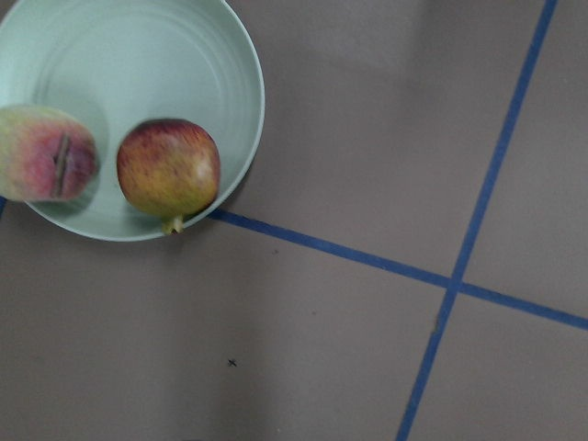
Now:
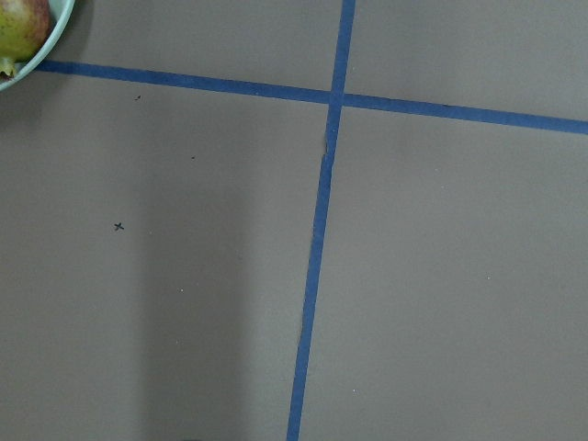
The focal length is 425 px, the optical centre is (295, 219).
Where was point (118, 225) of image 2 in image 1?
[232, 362]
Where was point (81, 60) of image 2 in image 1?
[230, 209]
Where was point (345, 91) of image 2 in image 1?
[463, 279]
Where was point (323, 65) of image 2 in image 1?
[448, 254]
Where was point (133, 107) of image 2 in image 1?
[269, 258]
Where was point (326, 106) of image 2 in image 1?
[444, 289]
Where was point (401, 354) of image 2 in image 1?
out of view
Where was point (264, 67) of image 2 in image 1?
[394, 246]
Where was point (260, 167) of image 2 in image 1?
[373, 333]
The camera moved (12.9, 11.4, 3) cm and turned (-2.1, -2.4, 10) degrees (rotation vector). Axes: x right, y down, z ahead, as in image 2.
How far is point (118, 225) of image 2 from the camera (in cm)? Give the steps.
Same point in image 1: (232, 362)
Lens distortion: small
Without the rotation = (232, 362) rotated by (2.1, 2.4, -10) degrees = (275, 351)
Parallax in x = 275 - 118 = 157 px
Pixels from centre = 275 - 295 = -20 px
Depth = (focal length × move right - pixels from centre × move ahead) / parallax = (425 × 12.9 - (-20) × 3) / 157 = (5482.5 - (-60)) / 157 = 5542.5 / 157 = 35.3 cm
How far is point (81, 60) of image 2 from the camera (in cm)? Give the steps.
Same point in image 1: (230, 209)
Lens distortion: small
Without the rotation = (230, 209) rotated by (2.1, 2.4, -10) degrees = (246, 203)
Parallax in x = 246 - 81 = 165 px
Pixels from centre = 246 - 295 = -49 px
Depth = (focal length × move right - pixels from centre × move ahead) / parallax = (425 × 12.9 - (-49) × 3) / 165 = (5482.5 - (-147)) / 165 = 5629.5 / 165 = 34.1 cm
